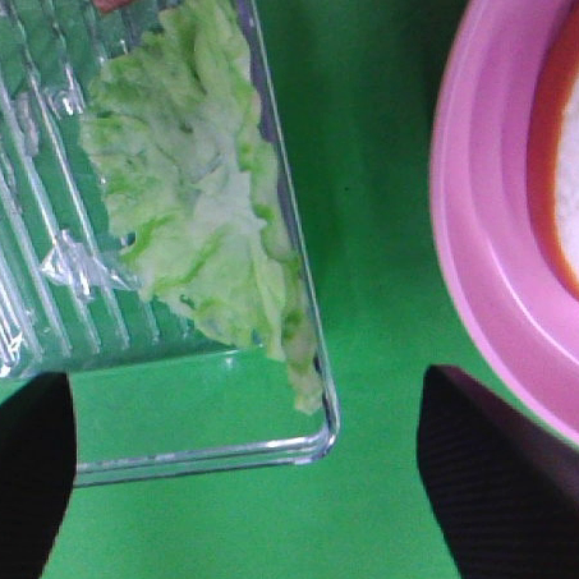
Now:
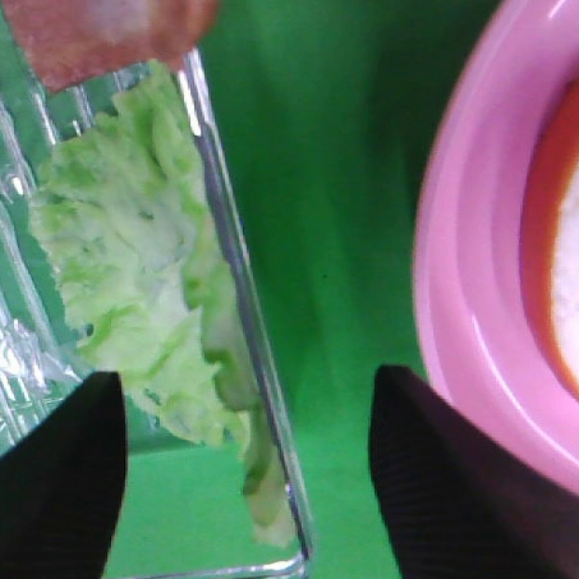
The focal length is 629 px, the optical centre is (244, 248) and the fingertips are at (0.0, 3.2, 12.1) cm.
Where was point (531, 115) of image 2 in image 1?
[539, 29]
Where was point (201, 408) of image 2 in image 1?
[231, 312]
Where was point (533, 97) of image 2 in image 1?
[542, 13]
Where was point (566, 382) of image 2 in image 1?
[566, 279]
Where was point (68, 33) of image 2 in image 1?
out of view
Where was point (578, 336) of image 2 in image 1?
[577, 234]
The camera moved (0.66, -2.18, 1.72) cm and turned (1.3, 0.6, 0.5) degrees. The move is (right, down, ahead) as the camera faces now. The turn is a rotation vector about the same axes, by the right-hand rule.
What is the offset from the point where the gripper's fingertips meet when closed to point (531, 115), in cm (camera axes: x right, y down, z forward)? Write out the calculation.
Match in image 1: (539, 29)
Lens distortion: small
Without the rotation = (539, 29) rotated by (-1.3, -0.6, -0.5) degrees = (527, 43)
Disparity in y = 43 - 115 = -72 px
Pixels from centre = 43 - 248 = -205 px
Depth = (focal length · move down - pixels from centre · move ahead) / disparity = (629 · (-2.18) - (-205) · 1.72) / (-72) = (-1371.22 - (-352.6)) / (-72) = -1018.62 / (-72) = 14.1 cm
Right of the camera = (x - centre x) · depth / focal length = (531 - 244) · 14.1 / 629 = 6.4 cm
Down from the camera = (y - centre y) · depth / focal length = (115 - 248) · 14.1 / 629 = -3.0 cm
From the fingertips = (right, down, depth) - fingertips = (6.4, -3.0, 14.1) - (0.0, 3.2, 12.1) = (6.4, -6.2, 2.0) cm
Would the fingertips close on that exact spot? no
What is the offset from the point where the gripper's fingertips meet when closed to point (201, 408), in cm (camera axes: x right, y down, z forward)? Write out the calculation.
Match in image 1: (231, 312)
Lens distortion: small
Without the rotation = (231, 312) rotated by (-1.3, -0.6, -0.5) degrees = (225, 327)
Disparity in y = 327 - 408 = -81 px
Pixels from centre = 327 - 248 = 79 px
Depth = (focal length · move down - pixels from centre · move ahead) / disparity = (629 · (-2.18) - 79 · 1.72) / (-81) = (-1371.22 - 135.88) / (-81) = -1507.1 / (-81) = 18.6 cm
Right of the camera = (x - centre x) · depth / focal length = (201 - 244) · 18.6 / 629 = -1.3 cm
Down from the camera = (y - centre y) · depth / focal length = (408 - 248) · 18.6 / 629 = 4.7 cm
From the fingertips = (right, down, depth) - fingertips = (-1.3, 4.7, 18.6) - (0.0, 3.2, 12.1) = (-1.3, 1.5, 6.5) cm
Would the fingertips close on that exact spot? no
